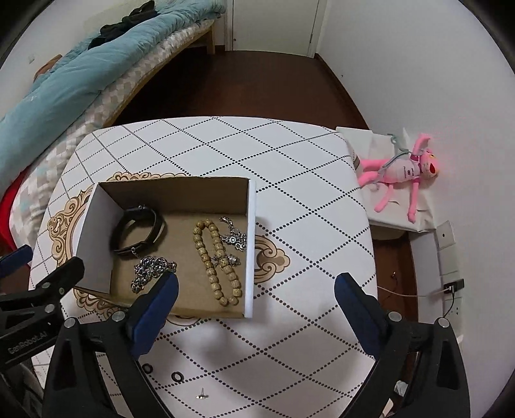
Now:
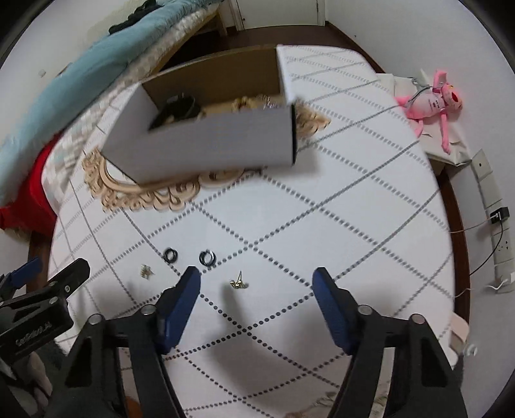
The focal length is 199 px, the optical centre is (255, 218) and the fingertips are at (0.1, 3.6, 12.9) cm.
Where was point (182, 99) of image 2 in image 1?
[142, 209]
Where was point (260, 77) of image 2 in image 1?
[227, 199]
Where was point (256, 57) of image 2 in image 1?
[225, 184]
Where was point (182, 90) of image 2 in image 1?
[144, 199]
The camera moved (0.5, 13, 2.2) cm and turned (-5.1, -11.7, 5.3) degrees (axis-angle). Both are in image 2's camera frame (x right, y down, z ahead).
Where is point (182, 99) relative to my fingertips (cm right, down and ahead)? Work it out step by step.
Match in image 1: (142, 209)
Lens distortion: too large to triangulate
Depth ≈ 20.0 cm
Right of the camera ≈ -9.1 cm
Down from the camera ≈ -14.7 cm
From the fingertips = (right, down, depth) - fingertips = (-9.1, -14.7, 20.0) - (0.1, 3.6, 12.9) = (-9.2, -18.3, 7.1) cm
Would closing now pinch that exact spot? no
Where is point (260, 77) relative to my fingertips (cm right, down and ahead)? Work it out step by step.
Match in image 1: (227, 199)
Lens distortion: too large to triangulate
Depth ≈ 19.0 cm
Right of the camera ≈ 0.5 cm
Down from the camera ≈ -16.6 cm
From the fingertips = (right, down, depth) - fingertips = (0.5, -16.6, 19.0) - (0.1, 3.6, 12.9) = (0.4, -20.2, 6.1) cm
Would closing now pinch that exact spot? no
